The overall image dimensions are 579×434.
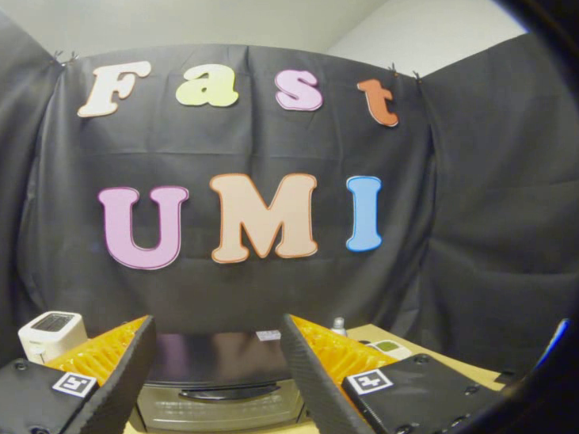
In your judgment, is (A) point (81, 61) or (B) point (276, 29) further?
(B) point (276, 29)

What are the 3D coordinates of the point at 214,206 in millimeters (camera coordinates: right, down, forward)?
(-233, -39, 785)

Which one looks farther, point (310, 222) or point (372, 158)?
point (372, 158)

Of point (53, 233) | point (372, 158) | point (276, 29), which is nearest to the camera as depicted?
point (53, 233)

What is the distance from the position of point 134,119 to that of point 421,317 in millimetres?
1528

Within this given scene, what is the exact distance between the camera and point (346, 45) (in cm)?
165.7

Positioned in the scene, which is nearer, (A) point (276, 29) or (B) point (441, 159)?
(B) point (441, 159)

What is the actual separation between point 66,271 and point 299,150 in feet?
3.14

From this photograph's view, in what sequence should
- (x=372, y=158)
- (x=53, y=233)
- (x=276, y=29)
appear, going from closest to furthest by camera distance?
(x=53, y=233)
(x=372, y=158)
(x=276, y=29)

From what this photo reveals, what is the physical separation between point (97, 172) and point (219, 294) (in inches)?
24.70

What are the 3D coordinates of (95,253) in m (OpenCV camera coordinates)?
(-0.618, 0.143, 0.661)

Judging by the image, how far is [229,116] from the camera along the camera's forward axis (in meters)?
0.83

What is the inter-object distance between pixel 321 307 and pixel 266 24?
2.17 metres

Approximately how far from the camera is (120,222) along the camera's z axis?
2.270 ft

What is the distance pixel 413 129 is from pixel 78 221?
4.819ft

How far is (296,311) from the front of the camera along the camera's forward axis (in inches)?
33.20

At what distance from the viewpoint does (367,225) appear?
947 millimetres

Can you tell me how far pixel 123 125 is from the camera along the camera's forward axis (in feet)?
2.37

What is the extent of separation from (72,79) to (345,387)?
1.32 m

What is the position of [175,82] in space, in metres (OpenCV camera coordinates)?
(-0.398, -0.595, 0.793)

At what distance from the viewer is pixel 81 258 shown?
0.64 metres

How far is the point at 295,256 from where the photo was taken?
850 millimetres

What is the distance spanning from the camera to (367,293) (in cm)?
92.9
